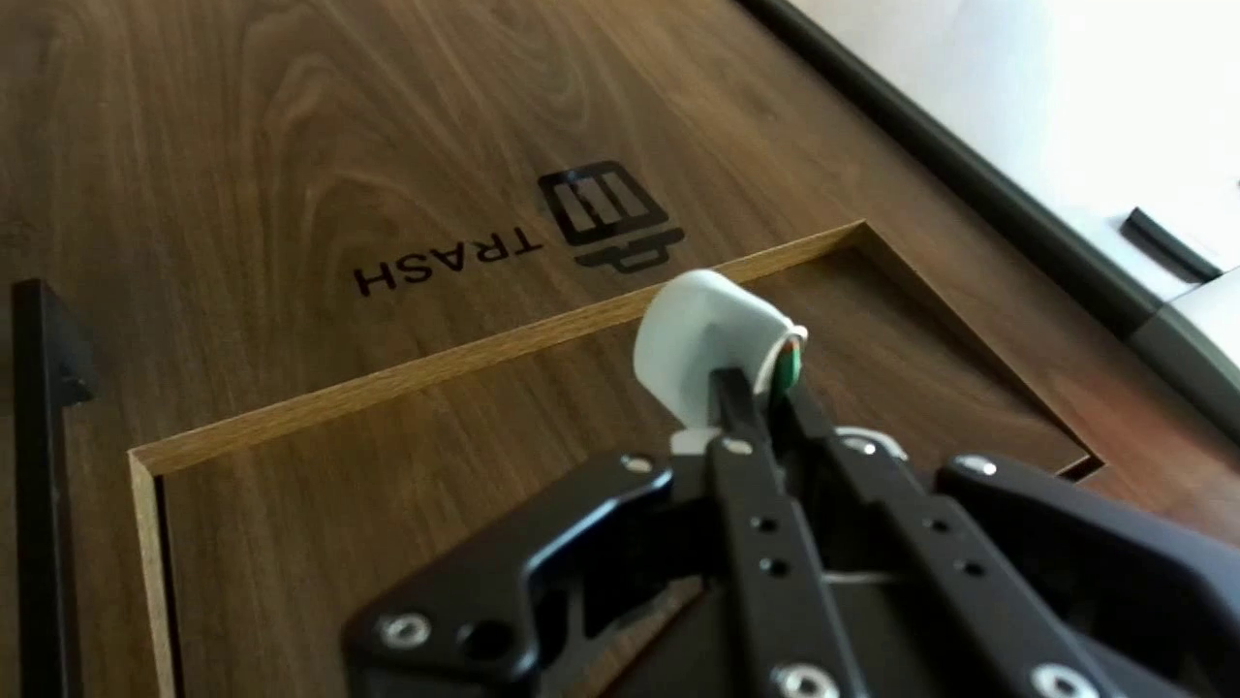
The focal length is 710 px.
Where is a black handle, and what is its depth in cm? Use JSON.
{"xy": [45, 465], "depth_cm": 20.7}
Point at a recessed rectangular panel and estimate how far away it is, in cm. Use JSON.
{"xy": [367, 485], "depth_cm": 26.2}
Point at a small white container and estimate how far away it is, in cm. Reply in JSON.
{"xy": [703, 339], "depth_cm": 16.8}
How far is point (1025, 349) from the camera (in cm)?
32.3
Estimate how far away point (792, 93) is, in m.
0.430
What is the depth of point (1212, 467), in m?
0.294
